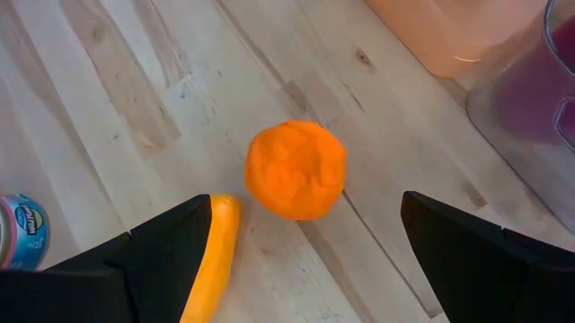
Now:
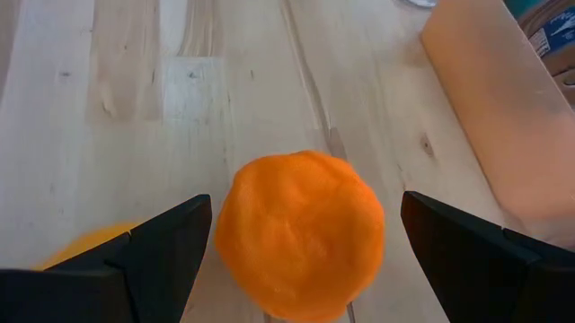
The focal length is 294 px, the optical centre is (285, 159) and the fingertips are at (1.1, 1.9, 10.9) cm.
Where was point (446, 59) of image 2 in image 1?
out of view
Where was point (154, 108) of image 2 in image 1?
[173, 129]
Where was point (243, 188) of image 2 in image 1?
[253, 155]
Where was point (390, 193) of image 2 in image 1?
[345, 107]
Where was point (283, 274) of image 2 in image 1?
[281, 193]
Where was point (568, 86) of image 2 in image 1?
out of view
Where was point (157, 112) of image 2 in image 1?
[177, 131]
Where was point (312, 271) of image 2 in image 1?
[298, 191]
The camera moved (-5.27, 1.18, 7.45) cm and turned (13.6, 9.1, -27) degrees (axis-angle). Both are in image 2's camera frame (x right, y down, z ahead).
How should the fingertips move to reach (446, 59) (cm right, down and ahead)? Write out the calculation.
In image 1: out of view, so can't triangulate
Estimated depth ≈ 21.8 cm
Right of the camera ≈ 12.1 cm
Down from the camera ≈ -7.5 cm
Offset = (right, down, depth) - fingertips = (12.1, -7.5, 21.8) - (1.1, 1.9, 10.9) = (11.0, -9.4, 10.9) cm
If I closed now, would that point be between the fingertips? no
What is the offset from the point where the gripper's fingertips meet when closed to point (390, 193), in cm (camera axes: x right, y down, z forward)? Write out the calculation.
In image 1: (345, 107)
Lens distortion: small
Corrected for the turn = (345, 107) rotated by (-13.6, -9.1, 27) degrees = (299, 197)
Parallax in x = 299 - 390 = -91 px
Pixels from centre = 299 - 285 = 14 px
Depth = (focal length * move right - pixels from centre * move ahead) / parallax = (294 * (-5.27) - 14 * 7.45) / (-91) = (-1549.38 - 104.3) / (-91) = -1653.68 / (-91) = 18.2 cm
Right of the camera = (x - centre x) * depth / focal length = (390 - 285) * 18.2 / 294 = 6.5 cm
Down from the camera = (y - centre y) * depth / focal length = (193 - 159) * 18.2 / 294 = 2.1 cm
Offset = (right, down, depth) - fingertips = (6.5, 2.1, 18.2) - (1.1, 1.9, 10.9) = (5.4, 0.2, 7.3) cm
If I closed now, would that point be between the fingertips? no
